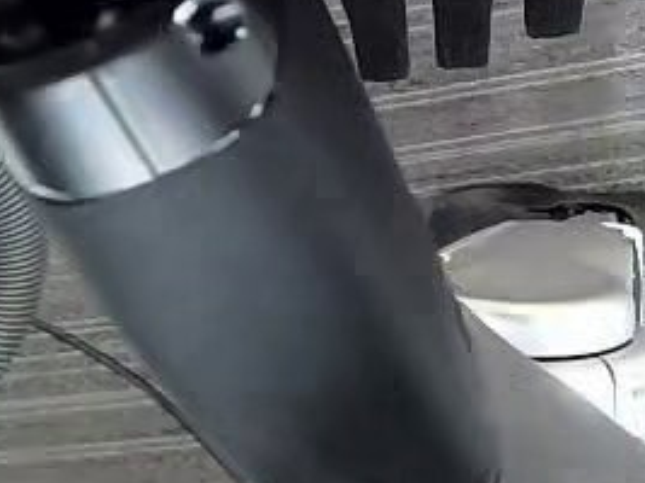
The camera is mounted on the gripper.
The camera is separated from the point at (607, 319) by 27.6 centimetres.
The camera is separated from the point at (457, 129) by 56.5 centimetres.
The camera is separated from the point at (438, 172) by 57.8 centimetres.
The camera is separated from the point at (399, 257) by 8.7 centimetres.
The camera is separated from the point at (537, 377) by 16.5 centimetres.
